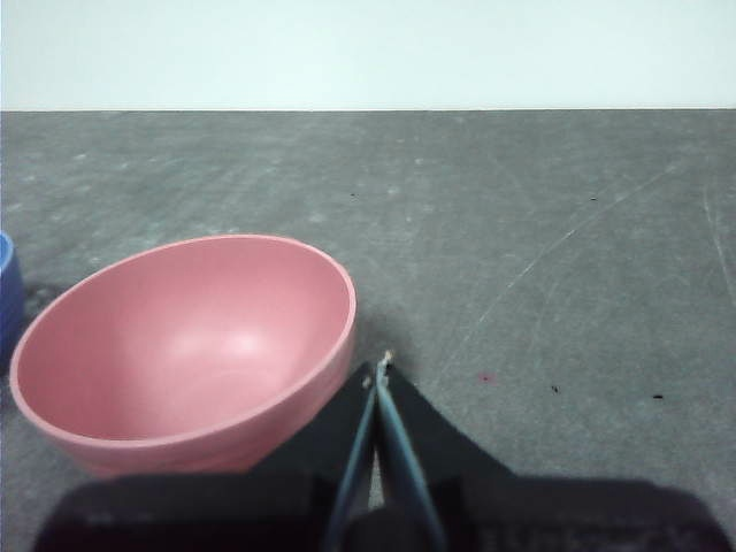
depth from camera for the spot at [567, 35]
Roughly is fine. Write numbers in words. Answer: Twenty-six inches.
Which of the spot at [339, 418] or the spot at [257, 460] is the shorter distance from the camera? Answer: The spot at [339, 418].
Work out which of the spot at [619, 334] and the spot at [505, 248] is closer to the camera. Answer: The spot at [619, 334].
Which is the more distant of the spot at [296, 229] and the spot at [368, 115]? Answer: The spot at [368, 115].
